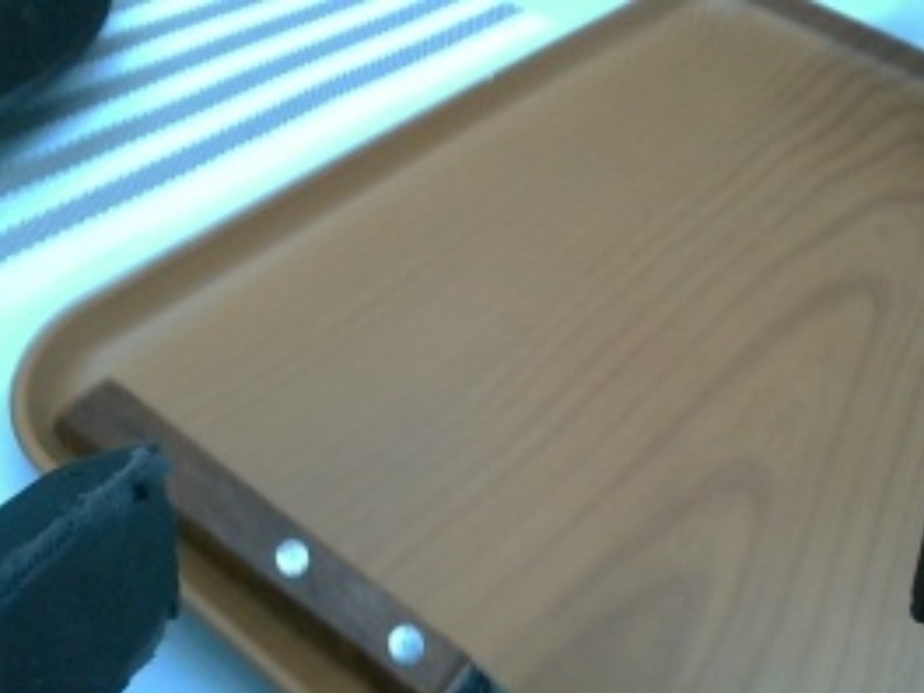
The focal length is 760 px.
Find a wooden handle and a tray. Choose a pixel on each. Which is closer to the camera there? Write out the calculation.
Wooden handle: pixel (232, 516), depth ≈ 14.8 cm
Tray: pixel (596, 348), depth ≈ 20.3 cm
Depths: 14.8 < 20.3
Closer: wooden handle
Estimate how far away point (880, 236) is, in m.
0.26
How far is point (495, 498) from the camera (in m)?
0.17
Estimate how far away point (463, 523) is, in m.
0.16
